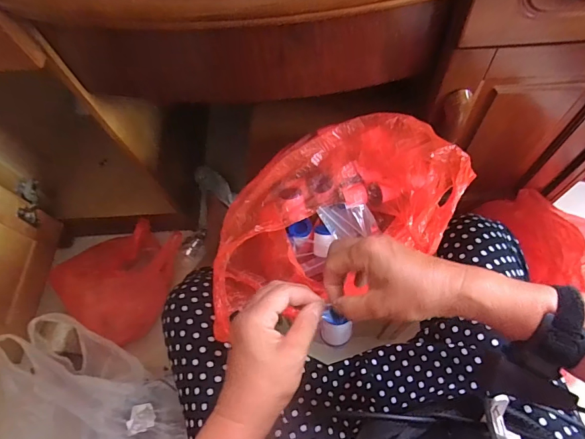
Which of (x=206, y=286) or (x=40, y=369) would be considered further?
(x=40, y=369)

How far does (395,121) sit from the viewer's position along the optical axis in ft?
1.553

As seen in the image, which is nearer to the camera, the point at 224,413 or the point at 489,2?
the point at 224,413

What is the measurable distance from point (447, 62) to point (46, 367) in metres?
0.749

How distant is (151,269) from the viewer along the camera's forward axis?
2.889 feet

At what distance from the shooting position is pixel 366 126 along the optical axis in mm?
494

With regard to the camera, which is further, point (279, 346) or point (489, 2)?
point (489, 2)

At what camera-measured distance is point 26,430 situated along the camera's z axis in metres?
0.690

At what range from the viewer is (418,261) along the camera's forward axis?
318 mm

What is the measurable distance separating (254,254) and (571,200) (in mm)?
830

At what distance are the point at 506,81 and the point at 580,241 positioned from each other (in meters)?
0.321

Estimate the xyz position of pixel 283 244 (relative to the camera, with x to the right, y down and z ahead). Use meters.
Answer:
(-0.010, 0.032, 0.505)

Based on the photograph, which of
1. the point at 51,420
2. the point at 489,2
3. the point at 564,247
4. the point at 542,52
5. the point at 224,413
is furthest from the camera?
the point at 51,420

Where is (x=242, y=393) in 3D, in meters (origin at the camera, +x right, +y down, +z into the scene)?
(-0.038, 0.137, 0.312)

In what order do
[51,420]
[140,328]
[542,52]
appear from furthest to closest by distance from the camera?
[140,328]
[51,420]
[542,52]

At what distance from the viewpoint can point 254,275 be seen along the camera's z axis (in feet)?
1.703

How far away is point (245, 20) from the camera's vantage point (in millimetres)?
431

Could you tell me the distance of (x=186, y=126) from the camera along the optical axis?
3.264 ft

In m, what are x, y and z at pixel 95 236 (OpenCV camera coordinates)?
(-0.545, 0.047, 1.141)

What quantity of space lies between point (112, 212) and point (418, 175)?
660 millimetres

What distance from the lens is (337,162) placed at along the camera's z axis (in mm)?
514

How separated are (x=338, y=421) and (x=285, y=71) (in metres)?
0.415

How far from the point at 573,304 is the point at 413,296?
119 mm
